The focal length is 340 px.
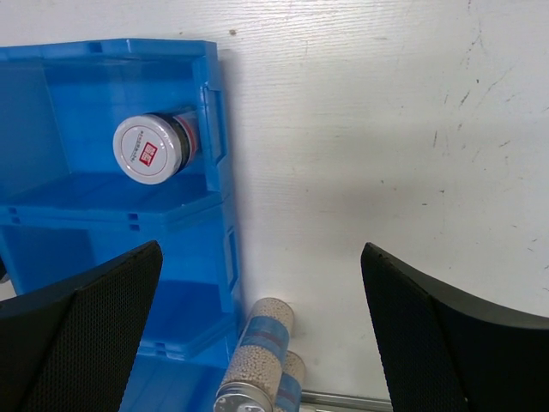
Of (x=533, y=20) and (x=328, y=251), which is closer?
(x=533, y=20)

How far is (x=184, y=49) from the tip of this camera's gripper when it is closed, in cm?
21.2

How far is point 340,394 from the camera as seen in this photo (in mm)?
492

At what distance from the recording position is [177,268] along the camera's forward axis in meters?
0.458

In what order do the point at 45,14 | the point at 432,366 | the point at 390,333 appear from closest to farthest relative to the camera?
the point at 432,366, the point at 390,333, the point at 45,14

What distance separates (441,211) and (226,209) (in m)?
0.231

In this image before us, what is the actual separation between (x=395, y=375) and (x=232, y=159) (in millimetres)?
313

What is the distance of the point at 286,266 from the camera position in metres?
0.426

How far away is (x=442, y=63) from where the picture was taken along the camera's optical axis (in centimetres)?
31.0

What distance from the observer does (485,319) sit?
6.7cm

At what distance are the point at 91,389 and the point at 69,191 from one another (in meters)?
0.332

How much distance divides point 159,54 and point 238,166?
151 mm

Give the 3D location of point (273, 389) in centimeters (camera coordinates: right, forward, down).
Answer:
(-0.2, 34.0, 18.1)

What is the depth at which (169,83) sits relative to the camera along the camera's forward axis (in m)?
0.365

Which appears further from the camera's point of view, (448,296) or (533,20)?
(533,20)

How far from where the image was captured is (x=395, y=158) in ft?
1.149

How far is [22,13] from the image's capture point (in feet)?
1.210

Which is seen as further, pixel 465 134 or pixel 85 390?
pixel 465 134

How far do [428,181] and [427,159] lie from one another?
0.079ft

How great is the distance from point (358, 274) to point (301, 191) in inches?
4.90

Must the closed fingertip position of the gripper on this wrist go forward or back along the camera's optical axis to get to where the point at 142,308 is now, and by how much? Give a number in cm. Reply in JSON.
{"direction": "back", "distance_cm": 2.0}

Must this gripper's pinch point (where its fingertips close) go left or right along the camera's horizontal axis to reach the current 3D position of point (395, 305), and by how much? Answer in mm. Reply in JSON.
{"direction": "right", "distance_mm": 45}

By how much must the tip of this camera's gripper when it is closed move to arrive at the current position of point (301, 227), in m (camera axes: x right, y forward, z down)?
(0.038, 0.252, 0.002)

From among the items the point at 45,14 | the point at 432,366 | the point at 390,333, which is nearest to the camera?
the point at 432,366

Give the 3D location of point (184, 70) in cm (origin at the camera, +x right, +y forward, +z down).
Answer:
(-9.6, 35.6, -14.9)

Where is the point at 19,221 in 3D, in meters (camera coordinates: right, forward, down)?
(-0.261, 0.339, 0.011)

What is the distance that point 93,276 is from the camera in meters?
0.101
